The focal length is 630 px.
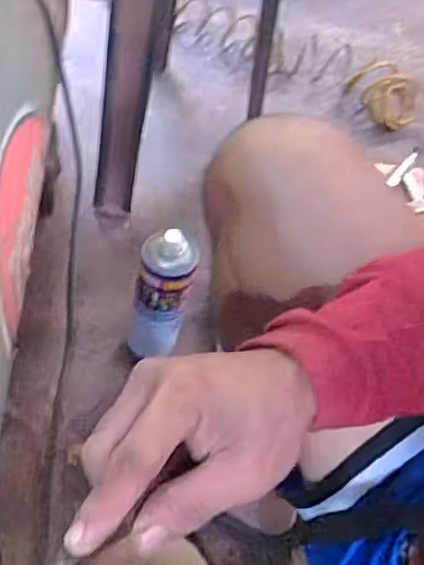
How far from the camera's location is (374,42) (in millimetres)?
1424

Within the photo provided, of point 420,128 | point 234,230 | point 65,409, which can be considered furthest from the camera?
point 420,128

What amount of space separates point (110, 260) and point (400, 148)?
611mm

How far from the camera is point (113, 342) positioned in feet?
2.786

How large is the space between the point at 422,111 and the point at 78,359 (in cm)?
85.4

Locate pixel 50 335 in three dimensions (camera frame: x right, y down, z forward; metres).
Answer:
(-0.218, 0.071, 0.826)

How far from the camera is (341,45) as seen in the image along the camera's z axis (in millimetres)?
1348

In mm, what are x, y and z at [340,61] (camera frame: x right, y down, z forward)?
(250, -447, 1335)

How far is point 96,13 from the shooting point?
130.1 centimetres

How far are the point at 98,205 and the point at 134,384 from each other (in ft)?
2.298

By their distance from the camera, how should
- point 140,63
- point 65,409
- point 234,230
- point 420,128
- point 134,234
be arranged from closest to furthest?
point 234,230
point 65,409
point 140,63
point 134,234
point 420,128

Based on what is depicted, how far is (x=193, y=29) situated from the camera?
4.469 ft

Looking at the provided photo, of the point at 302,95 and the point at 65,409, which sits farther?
the point at 302,95

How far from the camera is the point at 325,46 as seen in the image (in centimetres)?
133.4

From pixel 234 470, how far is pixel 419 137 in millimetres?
1094

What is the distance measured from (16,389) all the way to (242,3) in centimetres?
97.2

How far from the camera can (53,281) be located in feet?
2.879

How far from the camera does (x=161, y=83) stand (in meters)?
1.202

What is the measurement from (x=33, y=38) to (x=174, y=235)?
258 mm

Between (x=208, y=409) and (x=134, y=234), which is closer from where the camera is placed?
(x=208, y=409)

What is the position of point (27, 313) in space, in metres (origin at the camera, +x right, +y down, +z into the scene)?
(-0.252, 0.043, 0.835)

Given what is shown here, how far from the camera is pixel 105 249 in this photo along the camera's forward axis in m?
0.931
